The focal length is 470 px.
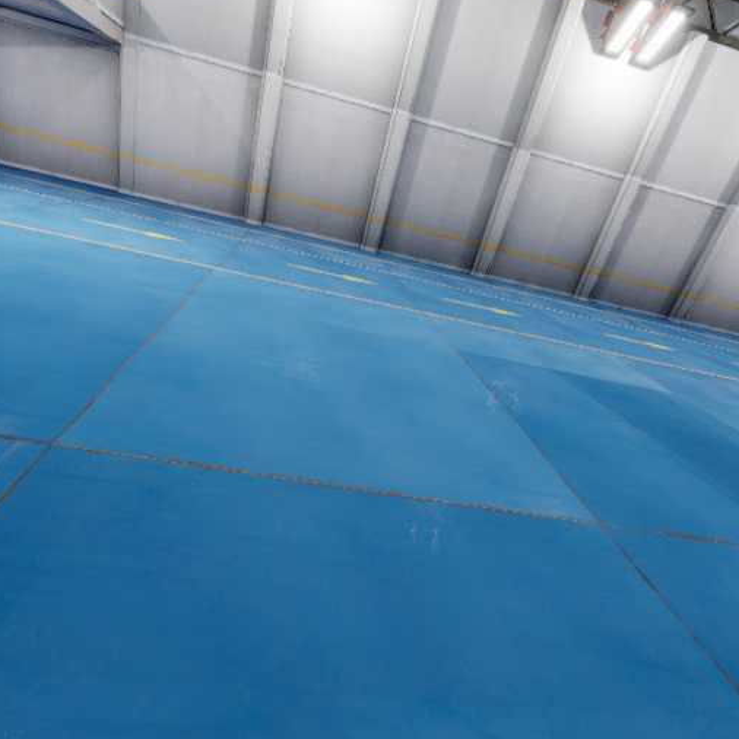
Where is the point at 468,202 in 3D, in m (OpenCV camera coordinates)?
(3.19, -5.44, 16.07)

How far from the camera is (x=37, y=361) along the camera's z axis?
3785 mm

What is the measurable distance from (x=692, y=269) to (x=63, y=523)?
2097 cm

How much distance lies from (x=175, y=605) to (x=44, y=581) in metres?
0.60

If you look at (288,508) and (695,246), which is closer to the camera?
(288,508)

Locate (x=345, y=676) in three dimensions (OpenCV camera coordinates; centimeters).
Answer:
(-11, 136, 196)

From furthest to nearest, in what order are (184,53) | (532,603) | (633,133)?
1. (633,133)
2. (184,53)
3. (532,603)

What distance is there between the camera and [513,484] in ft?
12.9

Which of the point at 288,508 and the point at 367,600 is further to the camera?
the point at 288,508

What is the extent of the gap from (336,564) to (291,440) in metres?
1.30

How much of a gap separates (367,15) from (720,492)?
14.7 metres

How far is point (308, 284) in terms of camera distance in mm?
9107

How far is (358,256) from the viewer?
14.3 m

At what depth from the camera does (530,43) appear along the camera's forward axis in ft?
48.0

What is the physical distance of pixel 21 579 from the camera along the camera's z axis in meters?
1.97

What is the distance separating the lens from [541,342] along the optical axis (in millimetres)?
9367

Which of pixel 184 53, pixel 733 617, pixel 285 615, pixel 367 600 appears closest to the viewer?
pixel 285 615

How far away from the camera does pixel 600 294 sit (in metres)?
17.9

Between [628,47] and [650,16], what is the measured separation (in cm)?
78

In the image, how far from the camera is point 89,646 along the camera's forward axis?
5.83 feet

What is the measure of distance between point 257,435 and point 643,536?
10.2 feet

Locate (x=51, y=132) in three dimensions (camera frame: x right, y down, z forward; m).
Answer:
(-9.49, -7.01, 13.93)
